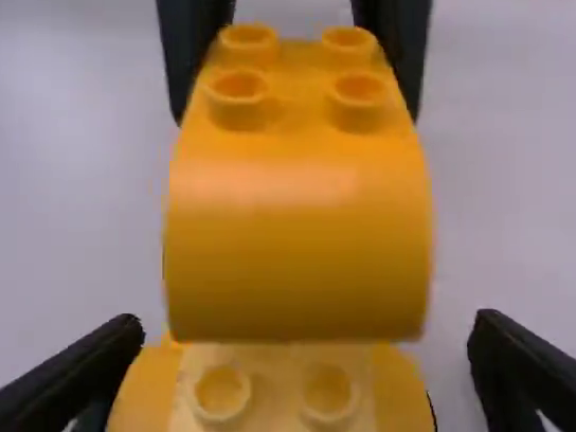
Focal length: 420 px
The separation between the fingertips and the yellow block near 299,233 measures five centimetres.
